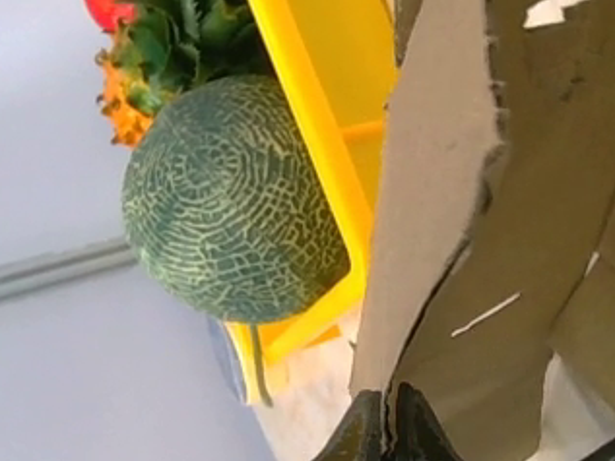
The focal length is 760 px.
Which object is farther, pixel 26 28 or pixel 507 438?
pixel 26 28

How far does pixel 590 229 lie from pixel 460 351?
5.7 cm

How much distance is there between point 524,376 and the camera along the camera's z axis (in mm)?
276

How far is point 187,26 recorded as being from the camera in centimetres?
39.8

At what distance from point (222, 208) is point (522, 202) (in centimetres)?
16.5

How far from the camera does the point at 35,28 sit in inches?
26.60

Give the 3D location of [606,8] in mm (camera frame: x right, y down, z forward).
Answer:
(65, -49, 163)

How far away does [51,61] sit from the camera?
2.325ft

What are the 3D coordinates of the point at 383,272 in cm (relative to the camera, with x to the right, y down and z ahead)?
(1.4, 0.8, 14.0)

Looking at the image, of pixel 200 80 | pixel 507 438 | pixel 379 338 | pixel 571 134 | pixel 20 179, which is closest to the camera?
pixel 379 338

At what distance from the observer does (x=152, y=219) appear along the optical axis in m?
0.349

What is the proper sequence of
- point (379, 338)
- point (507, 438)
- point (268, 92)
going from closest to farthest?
point (379, 338)
point (507, 438)
point (268, 92)

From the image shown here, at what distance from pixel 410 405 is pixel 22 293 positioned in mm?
877

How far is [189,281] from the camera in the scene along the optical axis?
349mm

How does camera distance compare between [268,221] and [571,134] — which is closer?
[571,134]

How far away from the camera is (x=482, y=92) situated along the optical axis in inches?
4.09

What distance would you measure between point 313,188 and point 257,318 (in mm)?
71

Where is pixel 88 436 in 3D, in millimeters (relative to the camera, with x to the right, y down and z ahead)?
(-238, 227, 852)

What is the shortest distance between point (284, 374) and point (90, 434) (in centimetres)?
30.9

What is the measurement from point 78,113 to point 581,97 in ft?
2.151

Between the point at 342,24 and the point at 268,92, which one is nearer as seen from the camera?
the point at 342,24

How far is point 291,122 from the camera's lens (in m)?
0.344

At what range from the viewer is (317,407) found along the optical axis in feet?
2.023
